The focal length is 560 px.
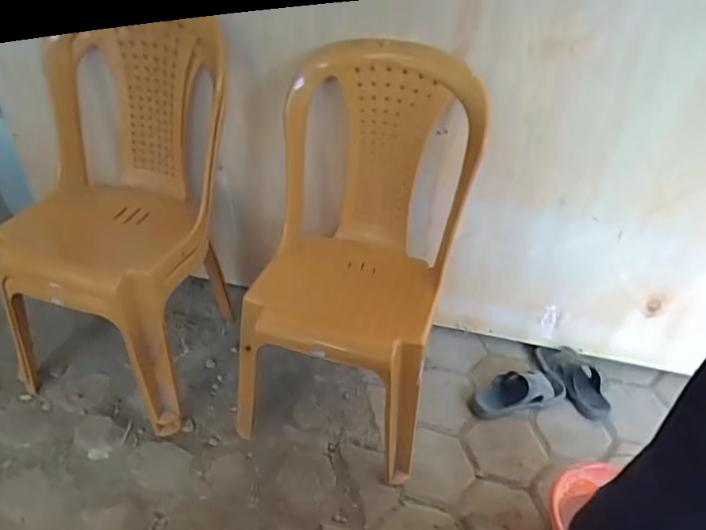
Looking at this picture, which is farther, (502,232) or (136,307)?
(502,232)

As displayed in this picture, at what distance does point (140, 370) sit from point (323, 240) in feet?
1.647

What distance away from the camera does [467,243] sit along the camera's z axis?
1.276 m

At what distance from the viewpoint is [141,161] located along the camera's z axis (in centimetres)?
138.2

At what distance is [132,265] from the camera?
1.290 m

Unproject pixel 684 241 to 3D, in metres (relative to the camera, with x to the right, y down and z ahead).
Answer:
(0.743, -0.052, 1.261)

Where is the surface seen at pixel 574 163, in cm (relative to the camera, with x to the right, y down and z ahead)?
(48.3, -22.0, 122.4)

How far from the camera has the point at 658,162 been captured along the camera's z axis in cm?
112.4

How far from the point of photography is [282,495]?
4.245 ft

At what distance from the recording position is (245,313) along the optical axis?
48.00 inches

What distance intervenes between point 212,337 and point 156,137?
588 millimetres

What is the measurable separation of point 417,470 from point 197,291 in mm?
831

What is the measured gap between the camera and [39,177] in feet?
4.939

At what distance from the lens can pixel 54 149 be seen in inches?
55.09

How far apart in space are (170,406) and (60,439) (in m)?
0.283

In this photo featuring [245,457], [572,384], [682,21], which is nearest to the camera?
[682,21]

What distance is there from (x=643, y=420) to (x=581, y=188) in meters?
0.626

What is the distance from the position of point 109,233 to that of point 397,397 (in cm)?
72.6

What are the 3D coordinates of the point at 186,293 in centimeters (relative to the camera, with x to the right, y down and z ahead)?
(-50.8, 8.6, 170.9)

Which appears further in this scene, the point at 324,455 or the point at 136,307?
the point at 324,455

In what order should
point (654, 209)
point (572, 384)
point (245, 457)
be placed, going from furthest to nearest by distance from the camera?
point (572, 384), point (245, 457), point (654, 209)

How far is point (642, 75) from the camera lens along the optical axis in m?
1.115
